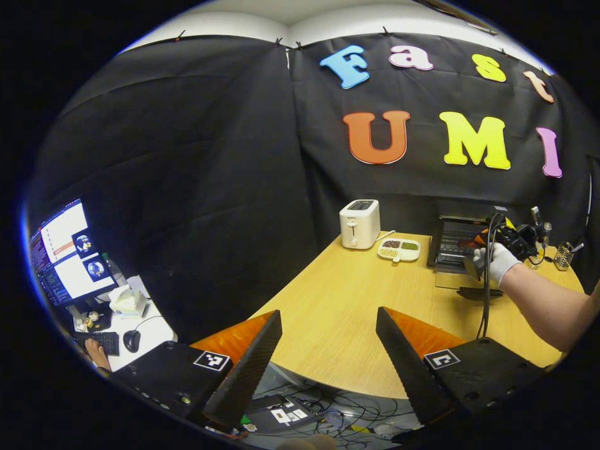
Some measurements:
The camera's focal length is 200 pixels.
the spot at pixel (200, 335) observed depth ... 0.712 m
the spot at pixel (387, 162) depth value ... 0.803 m
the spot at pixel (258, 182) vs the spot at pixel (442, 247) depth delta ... 0.290 m
